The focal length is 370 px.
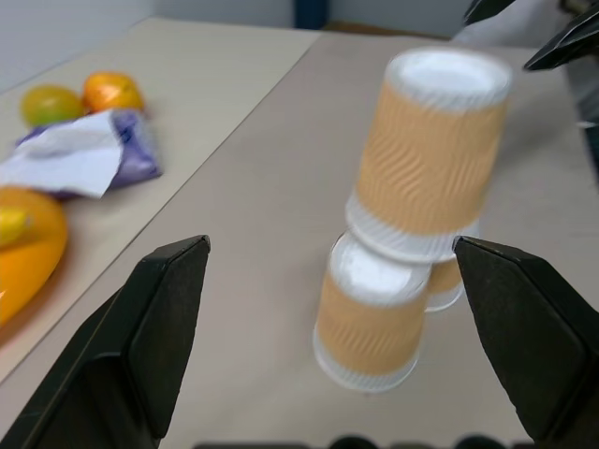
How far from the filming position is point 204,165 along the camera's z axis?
1.315 ft

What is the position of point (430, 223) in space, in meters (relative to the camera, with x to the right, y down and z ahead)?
(0.060, -0.001, 0.171)

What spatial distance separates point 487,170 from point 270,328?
0.555 ft

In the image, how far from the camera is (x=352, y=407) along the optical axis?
21.6 cm

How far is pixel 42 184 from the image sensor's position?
0.335 metres

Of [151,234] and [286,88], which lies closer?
[151,234]

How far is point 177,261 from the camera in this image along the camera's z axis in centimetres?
8.0

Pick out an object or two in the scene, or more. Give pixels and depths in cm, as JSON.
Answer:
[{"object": "top cup", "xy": [431, 153], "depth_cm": 15.0}]

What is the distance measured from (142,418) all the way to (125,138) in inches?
14.23

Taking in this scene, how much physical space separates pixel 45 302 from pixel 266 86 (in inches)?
15.58

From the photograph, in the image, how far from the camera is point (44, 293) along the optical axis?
11.24 inches

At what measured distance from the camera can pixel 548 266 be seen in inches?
2.95

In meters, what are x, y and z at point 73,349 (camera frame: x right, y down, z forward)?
(-0.037, 0.021, 0.060)

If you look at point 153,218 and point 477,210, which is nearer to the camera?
point 477,210

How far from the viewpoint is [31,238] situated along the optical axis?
278 millimetres

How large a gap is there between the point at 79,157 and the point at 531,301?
1.278ft

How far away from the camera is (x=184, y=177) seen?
1.269ft

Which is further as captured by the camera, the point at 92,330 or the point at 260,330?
the point at 260,330
